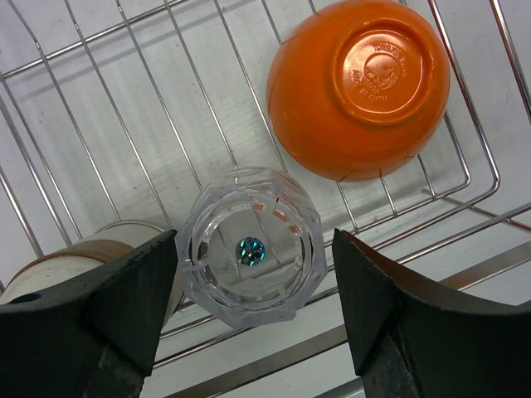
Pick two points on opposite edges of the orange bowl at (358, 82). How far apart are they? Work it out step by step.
Physical span ~ 10.5 cm
Opposite edges: (267, 90), (448, 90)
Span in the image = 448 - 267 = 181 px
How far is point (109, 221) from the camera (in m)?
0.248
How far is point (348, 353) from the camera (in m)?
0.263
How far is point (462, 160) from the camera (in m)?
0.231
